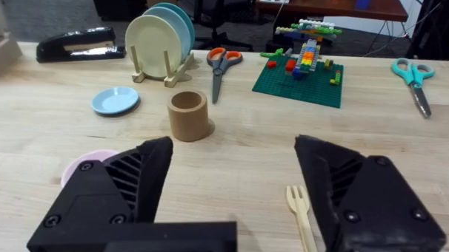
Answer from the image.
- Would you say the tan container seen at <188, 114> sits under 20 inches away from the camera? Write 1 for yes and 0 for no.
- 1
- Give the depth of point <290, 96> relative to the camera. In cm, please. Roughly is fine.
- 49 centimetres
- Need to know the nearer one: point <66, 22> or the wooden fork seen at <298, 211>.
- the wooden fork seen at <298, 211>
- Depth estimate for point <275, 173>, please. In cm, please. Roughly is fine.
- 36 centimetres
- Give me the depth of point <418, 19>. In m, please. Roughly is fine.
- 2.14 metres
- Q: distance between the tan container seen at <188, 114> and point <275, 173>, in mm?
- 142 millimetres
